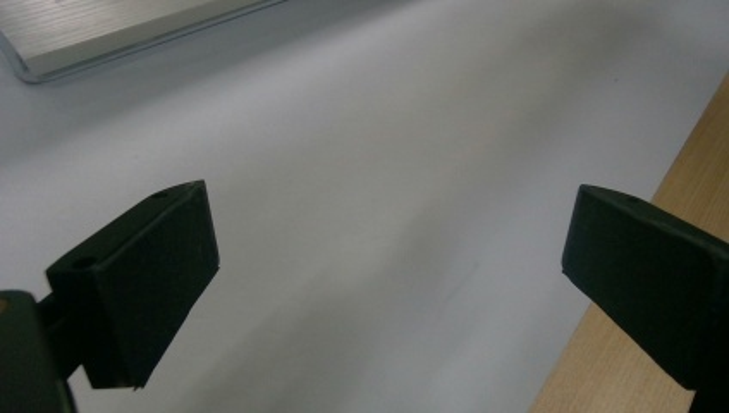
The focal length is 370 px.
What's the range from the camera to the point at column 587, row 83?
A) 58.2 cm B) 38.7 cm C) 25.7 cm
C) 25.7 cm
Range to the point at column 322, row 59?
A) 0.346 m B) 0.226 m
B) 0.226 m
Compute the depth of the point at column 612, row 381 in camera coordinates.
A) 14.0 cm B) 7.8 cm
A) 14.0 cm
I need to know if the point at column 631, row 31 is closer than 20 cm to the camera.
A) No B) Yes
A) No
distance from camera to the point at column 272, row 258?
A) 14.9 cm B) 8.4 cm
A) 14.9 cm
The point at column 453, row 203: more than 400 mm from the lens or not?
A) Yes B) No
B) No
